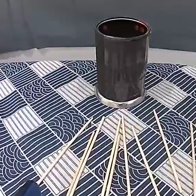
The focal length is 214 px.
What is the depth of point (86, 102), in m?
0.465
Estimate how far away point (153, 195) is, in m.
0.331
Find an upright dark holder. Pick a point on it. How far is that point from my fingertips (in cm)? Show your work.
Where the fingertips would meet: pixel (125, 177), depth ≈ 13.1 cm
Upright dark holder: pixel (123, 63), depth ≈ 38.3 cm
Forward = object depth - fingertip depth = 38.3 - 13.1 = 25.2 cm
Right of the fingertips ≈ -0.4 cm
Down from the fingertips ≈ -14.3 cm
Distance = √(forward² + right² + down²) = √(25.2² + (-0.4)² + (-14.3)²) = 29.0 cm
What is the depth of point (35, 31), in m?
0.567
